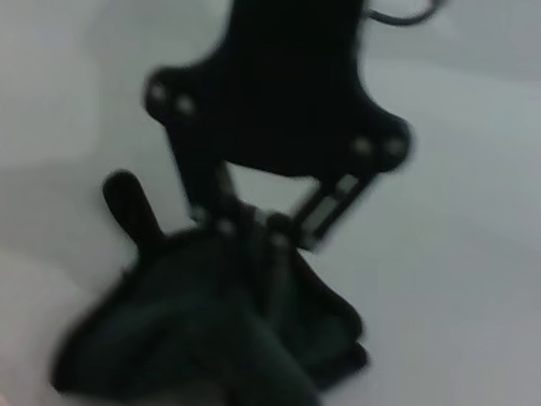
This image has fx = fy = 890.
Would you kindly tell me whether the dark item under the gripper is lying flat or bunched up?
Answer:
Bunched up
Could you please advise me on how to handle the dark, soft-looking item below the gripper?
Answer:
Pinch a fold of it firmly and lift it slowly so that it doesn't slip.
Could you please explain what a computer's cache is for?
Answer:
It keeps frequently used data close at hand so that the computer can get to it faster.
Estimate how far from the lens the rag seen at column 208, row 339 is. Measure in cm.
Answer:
About 29.3 centimetres.
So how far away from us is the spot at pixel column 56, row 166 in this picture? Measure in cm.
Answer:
About 41.9 centimetres.
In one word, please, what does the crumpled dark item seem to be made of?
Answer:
Fabric
